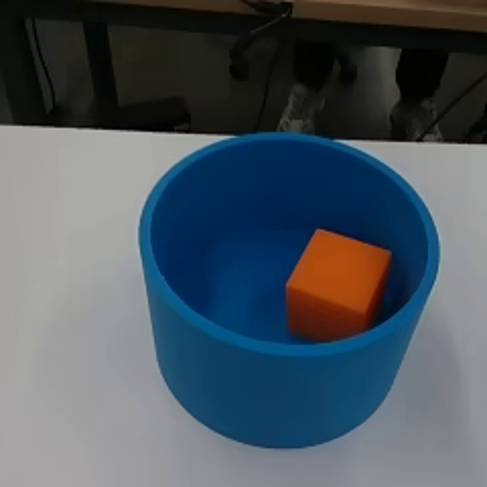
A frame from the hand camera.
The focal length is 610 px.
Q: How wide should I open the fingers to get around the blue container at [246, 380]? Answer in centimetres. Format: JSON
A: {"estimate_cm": 14.4}
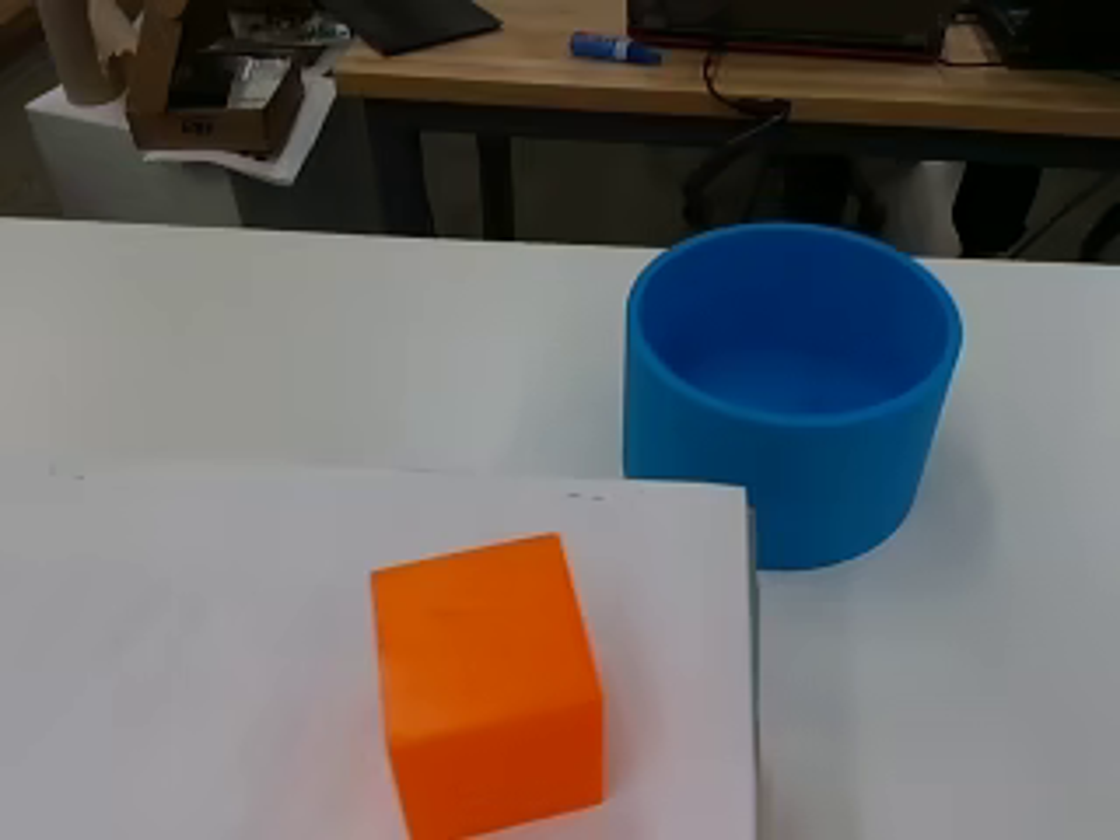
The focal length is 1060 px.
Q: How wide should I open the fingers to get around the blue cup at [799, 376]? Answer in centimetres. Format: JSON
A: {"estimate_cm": 15.4}
